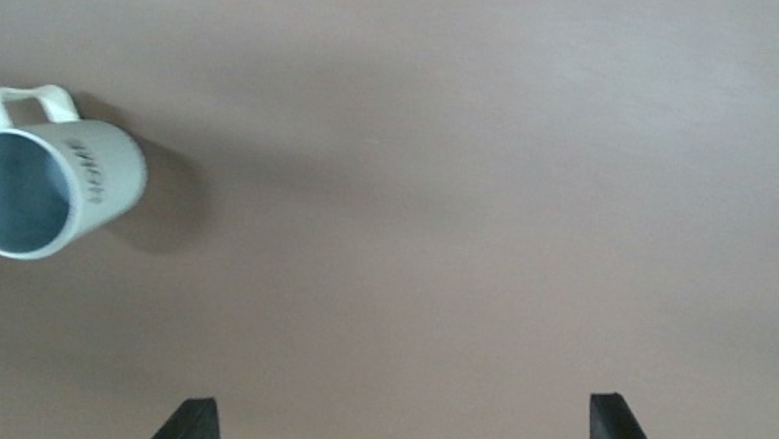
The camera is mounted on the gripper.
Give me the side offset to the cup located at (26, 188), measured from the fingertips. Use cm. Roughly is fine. About 28 centimeters left.
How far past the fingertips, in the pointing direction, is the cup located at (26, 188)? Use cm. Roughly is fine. Approx. 28 centimeters.
